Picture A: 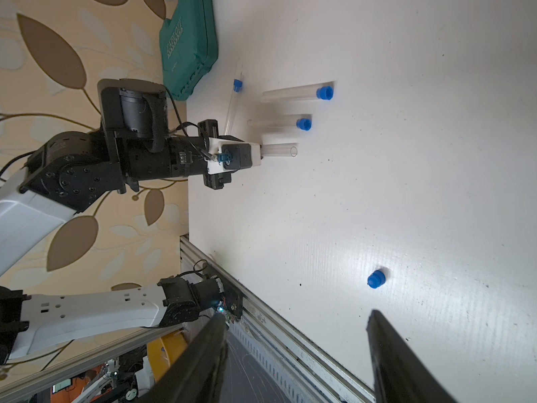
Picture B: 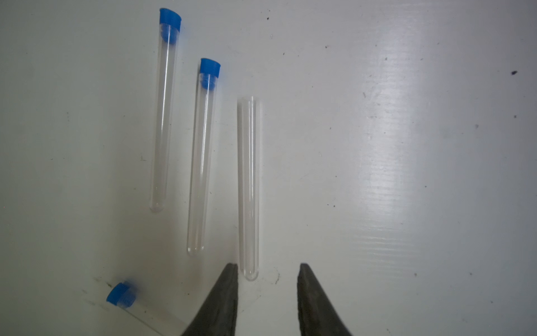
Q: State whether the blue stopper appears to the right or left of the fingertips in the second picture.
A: left
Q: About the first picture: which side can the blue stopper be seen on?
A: right
